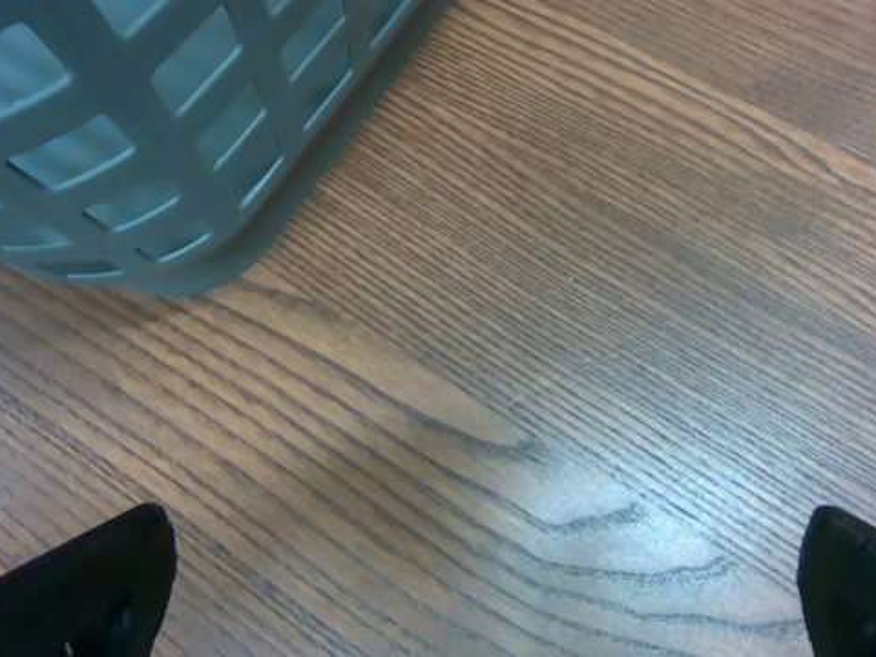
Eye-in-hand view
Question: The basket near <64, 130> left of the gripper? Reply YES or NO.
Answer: YES.

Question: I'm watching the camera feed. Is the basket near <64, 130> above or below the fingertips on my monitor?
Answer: Above.

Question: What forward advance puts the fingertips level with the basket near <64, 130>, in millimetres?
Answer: 41 mm.

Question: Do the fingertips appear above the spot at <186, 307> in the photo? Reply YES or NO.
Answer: NO.

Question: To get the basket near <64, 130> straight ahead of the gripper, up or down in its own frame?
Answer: Up.

